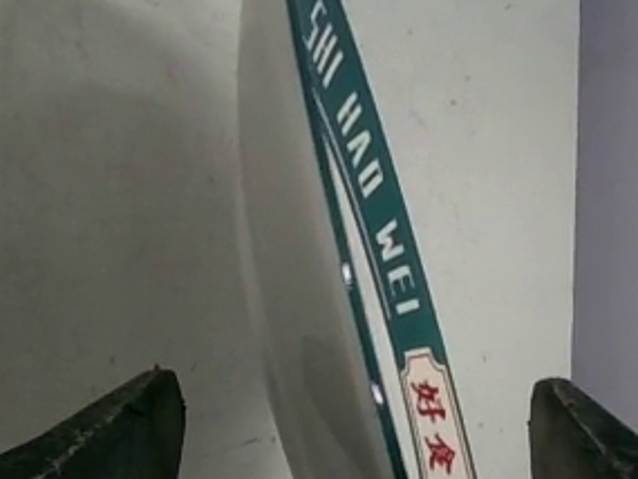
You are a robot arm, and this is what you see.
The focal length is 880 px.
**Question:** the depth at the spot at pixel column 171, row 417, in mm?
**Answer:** 147 millimetres

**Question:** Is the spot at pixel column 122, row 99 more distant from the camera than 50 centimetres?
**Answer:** no

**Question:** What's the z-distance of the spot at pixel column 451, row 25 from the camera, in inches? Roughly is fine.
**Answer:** 17 inches

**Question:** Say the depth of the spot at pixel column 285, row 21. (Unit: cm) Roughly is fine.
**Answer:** 12 centimetres

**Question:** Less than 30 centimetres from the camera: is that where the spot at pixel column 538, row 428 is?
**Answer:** yes

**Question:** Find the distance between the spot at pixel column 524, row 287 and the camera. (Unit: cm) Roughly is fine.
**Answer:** 52 centimetres

